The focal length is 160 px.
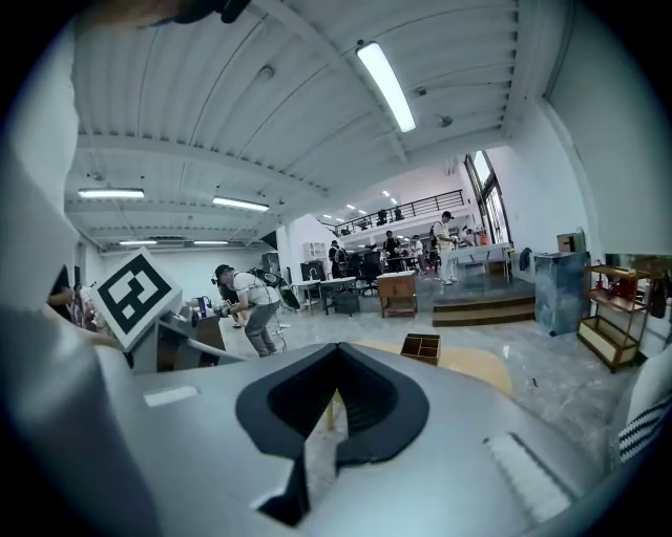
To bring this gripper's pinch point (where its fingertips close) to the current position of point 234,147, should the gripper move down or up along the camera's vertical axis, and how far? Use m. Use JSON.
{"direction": "up", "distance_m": 1.705}

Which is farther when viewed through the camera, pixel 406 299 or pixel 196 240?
pixel 196 240

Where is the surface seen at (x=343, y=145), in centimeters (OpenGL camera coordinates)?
(9.8, 186.9, -211.0)

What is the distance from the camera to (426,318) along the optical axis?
2.276 meters

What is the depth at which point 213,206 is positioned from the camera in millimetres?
3048

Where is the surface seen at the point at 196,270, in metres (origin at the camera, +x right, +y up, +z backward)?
(-4.595, -0.170, -4.138)

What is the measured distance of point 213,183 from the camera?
7.396 feet

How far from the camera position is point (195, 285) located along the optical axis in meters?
4.033

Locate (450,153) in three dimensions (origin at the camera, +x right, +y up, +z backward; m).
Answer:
(1.921, 1.890, -1.992)

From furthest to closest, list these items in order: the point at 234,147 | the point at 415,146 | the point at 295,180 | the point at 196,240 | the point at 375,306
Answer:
the point at 196,240, the point at 375,306, the point at 295,180, the point at 415,146, the point at 234,147

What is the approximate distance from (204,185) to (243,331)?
3.076m

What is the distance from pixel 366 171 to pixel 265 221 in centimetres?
341.9

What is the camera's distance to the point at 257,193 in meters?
3.069

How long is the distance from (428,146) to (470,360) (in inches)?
124.55

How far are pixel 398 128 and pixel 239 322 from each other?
4960mm

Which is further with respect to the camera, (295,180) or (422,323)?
(295,180)

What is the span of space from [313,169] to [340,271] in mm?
2599

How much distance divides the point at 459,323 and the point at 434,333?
0.404 meters

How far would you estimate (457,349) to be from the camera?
0.698m

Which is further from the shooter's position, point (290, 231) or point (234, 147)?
point (290, 231)

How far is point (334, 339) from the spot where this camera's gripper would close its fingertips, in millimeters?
2348

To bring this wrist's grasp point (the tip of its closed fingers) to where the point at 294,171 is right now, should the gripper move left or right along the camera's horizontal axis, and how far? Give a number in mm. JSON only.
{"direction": "left", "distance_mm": 789}

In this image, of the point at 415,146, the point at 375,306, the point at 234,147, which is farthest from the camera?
the point at 375,306

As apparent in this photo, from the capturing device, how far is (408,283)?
243.6 cm

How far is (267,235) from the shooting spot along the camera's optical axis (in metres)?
5.217

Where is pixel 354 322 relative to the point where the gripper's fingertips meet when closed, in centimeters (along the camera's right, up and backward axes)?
(31.5, -100.7, -267.6)

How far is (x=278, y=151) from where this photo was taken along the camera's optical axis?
200.7 cm
